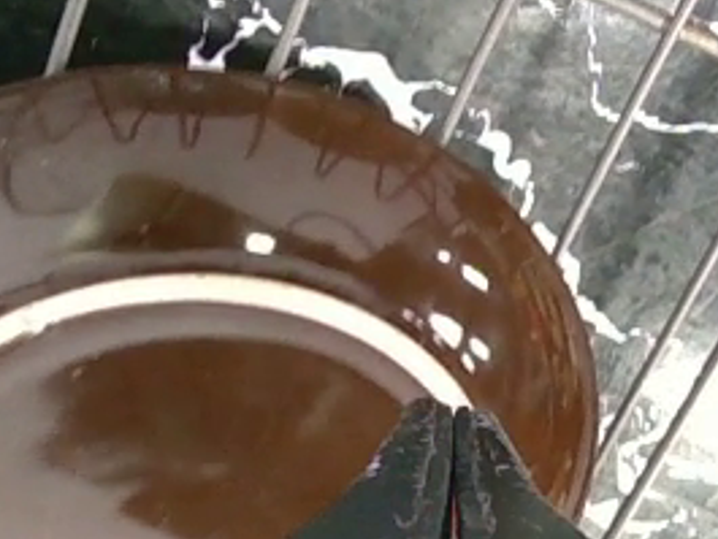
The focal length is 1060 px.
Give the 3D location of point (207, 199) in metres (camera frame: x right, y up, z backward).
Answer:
(-0.023, 0.011, -0.166)

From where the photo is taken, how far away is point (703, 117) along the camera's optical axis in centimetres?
20.8

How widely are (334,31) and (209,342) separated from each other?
6.0cm

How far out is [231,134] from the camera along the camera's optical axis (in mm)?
167

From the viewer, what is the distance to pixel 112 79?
0.166 metres

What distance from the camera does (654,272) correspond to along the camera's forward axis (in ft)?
0.731

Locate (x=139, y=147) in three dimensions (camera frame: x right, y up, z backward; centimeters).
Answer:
(-3.3, 1.9, -16.6)

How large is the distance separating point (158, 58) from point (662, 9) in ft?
0.305

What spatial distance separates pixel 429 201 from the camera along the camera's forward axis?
173mm

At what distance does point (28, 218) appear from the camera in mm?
169

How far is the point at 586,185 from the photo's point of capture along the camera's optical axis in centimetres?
21.0

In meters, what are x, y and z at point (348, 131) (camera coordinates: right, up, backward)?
(-0.001, 0.022, -0.170)

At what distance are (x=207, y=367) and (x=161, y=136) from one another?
0.037 meters

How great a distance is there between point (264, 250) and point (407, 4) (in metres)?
0.055

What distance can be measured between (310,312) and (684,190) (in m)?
0.093

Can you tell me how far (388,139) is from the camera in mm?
172

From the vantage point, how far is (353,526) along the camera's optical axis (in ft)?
0.318
